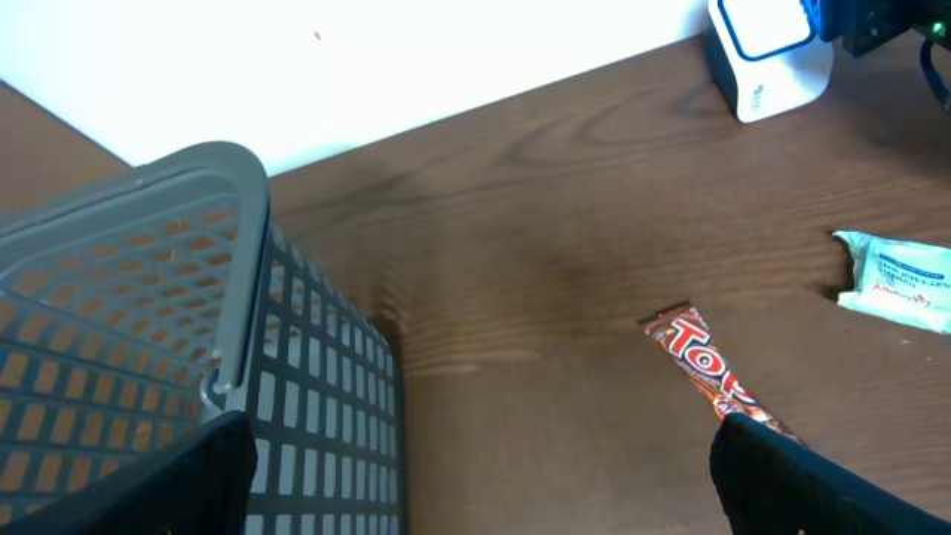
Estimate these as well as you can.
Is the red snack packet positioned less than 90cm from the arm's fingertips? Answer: Yes
